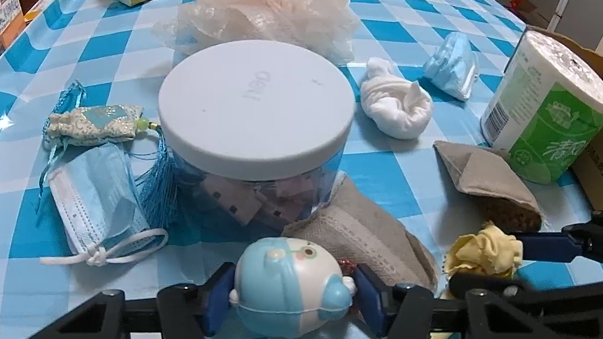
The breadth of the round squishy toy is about 1.9 inches.
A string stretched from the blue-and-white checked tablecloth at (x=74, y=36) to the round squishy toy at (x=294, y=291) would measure 16.1 inches.
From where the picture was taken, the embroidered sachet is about 7.9 inches away.
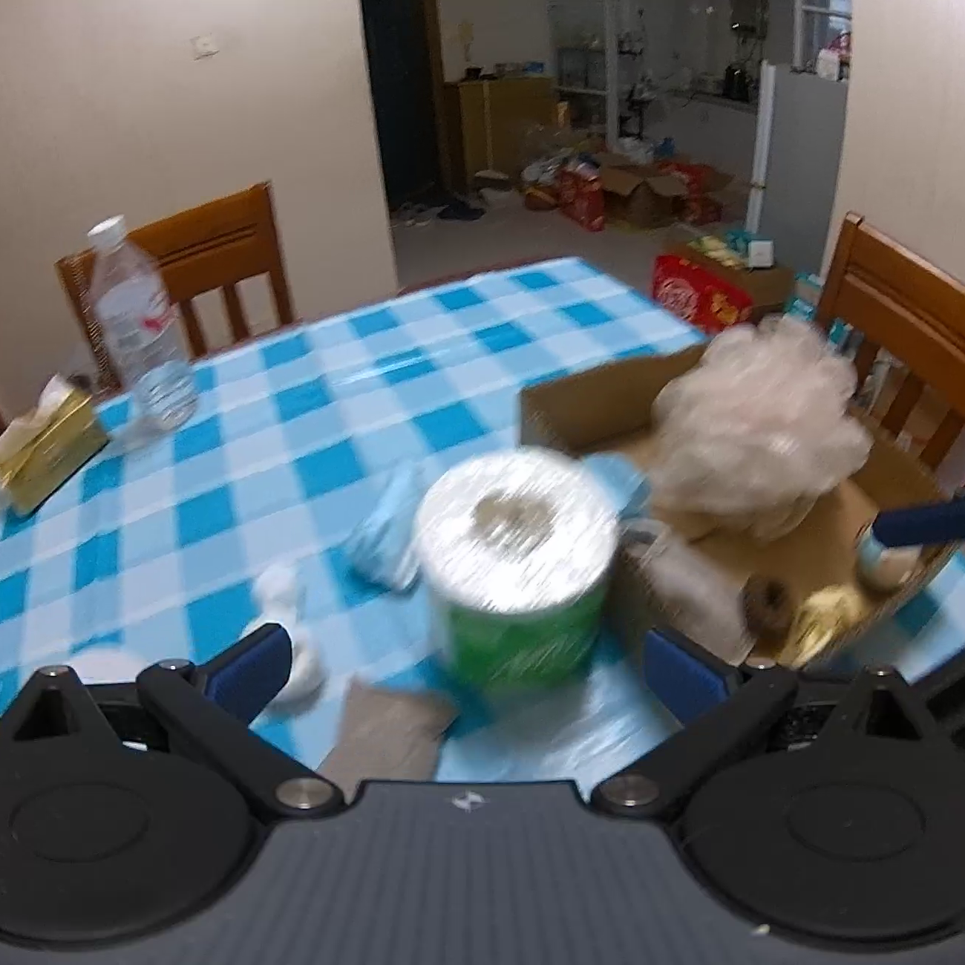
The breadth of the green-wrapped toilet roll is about 3.8 inches.
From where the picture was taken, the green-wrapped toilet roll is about 9.9 inches away.
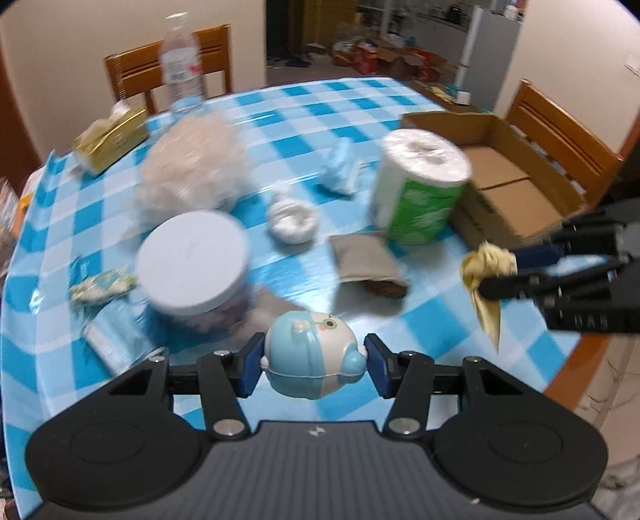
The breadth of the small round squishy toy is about 1.8 inches.
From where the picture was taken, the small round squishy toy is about 4.9 inches away.
